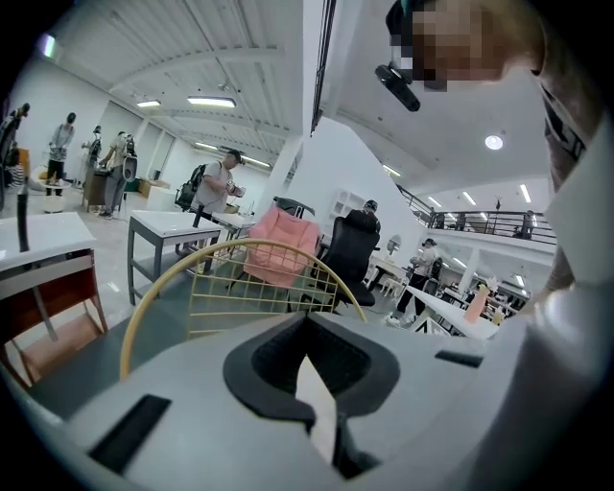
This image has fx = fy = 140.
The depth of point 183,236 is 0.8 m.
The distance between the lens and point 408,215 is 3.7 m.
Seen from the camera, point 334,205 lies at a depth of 3.4 m.
The actual distance between point 408,215 and point 334,205 is close to 2.3 m.
The distance from the camera to point 280,134 is 2.8 m.
